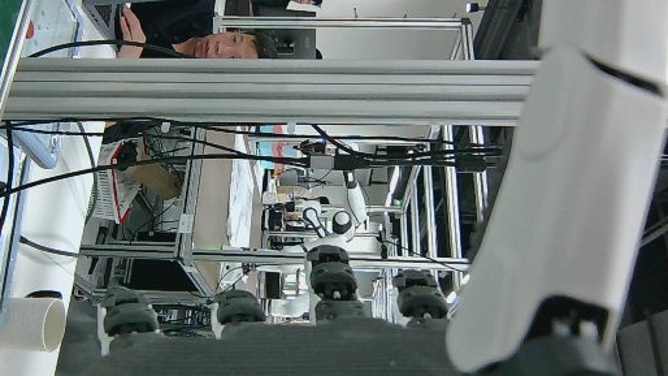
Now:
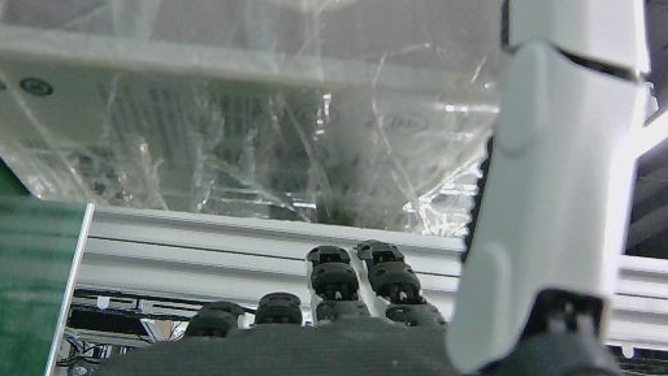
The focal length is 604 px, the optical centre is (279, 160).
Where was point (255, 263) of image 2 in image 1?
[159, 88]
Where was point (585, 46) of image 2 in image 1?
moved
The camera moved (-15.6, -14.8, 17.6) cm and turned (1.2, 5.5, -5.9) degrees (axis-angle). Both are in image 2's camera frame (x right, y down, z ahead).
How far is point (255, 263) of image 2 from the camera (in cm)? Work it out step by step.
Same point in image 1: (159, 88)
Lens distortion: small
Without the rotation = (159, 88) rotated by (-1.2, -5.5, 5.9) degrees = (106, 84)
Disparity in y = 84 − 263 = -179 px
Pixels from centre = 84 − 160 = -76 px
Depth = (focal length × move down − pixels from centre × move ahead) ÷ disparity = (604 × (-14.8) − (-76) × 17.6) ÷ (-179) = (-8939.2 − (-1337.6)) ÷ (-179) = -7601.6 ÷ (-179) = 42.5 cm
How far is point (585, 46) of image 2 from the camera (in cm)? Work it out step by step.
Same point in image 1: it moved, so can't triangulate
Estimated depth ≈ 8.2 cm
